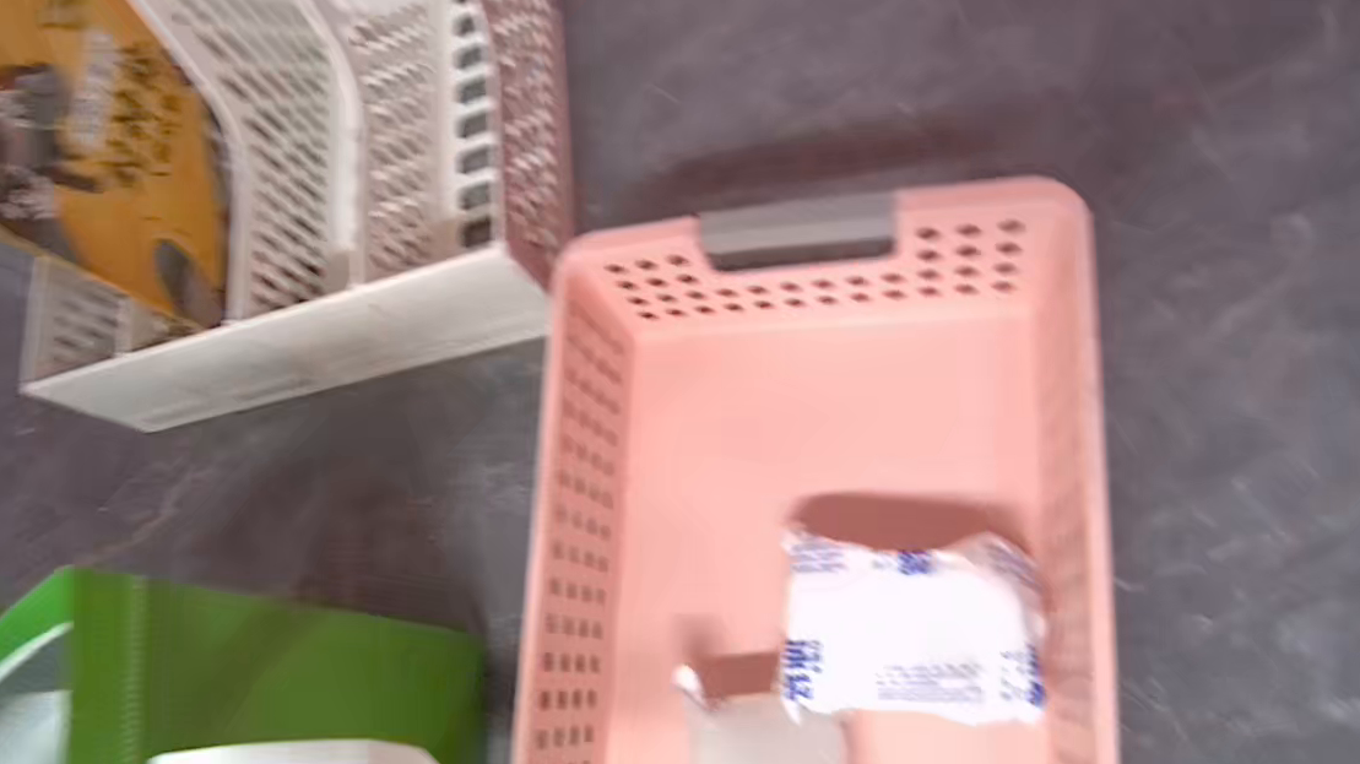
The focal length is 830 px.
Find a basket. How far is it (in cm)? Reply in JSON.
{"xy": [763, 375], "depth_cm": 41.1}
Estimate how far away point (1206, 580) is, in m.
0.328
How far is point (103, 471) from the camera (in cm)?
57.9
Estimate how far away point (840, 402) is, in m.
0.393
